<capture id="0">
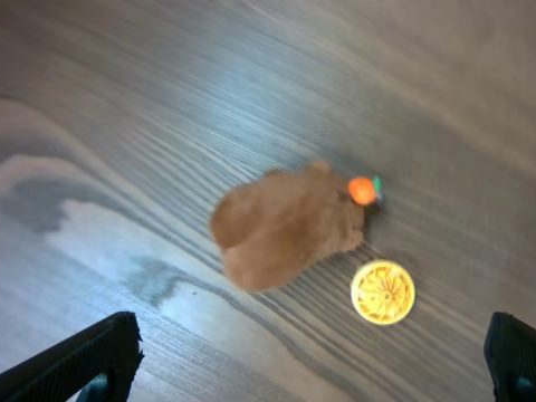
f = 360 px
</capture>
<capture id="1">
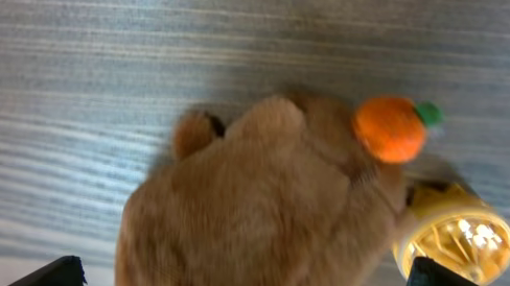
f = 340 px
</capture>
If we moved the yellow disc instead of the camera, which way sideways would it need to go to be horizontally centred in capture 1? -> left
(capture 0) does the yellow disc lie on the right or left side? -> right
